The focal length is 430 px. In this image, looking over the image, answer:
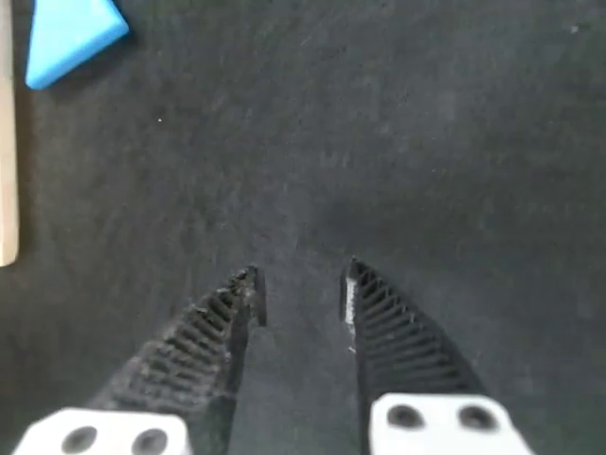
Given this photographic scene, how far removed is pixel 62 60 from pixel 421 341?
0.127 metres

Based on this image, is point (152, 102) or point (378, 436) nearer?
point (378, 436)

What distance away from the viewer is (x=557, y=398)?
0.529 ft

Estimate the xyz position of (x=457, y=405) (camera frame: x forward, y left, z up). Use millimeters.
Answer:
(78, -29, -33)

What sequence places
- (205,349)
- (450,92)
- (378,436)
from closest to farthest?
(378,436)
(205,349)
(450,92)

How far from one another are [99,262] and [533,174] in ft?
0.490

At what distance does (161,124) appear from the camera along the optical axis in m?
0.139

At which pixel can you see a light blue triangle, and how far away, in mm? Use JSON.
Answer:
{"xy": [70, 33], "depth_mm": 126}

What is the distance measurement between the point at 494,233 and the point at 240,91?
3.81 inches

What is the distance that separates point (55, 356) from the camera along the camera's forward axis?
0.159 meters

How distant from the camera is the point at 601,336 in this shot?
0.155 metres

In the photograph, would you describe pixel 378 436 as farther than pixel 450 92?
No

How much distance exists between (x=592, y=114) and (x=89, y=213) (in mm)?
168

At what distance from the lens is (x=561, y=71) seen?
0.135m

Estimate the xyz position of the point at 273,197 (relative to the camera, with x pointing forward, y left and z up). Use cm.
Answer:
(14.4, 0.8, 0.8)

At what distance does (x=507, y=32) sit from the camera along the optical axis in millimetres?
132

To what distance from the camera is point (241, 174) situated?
14.3cm

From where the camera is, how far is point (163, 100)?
0.451 ft
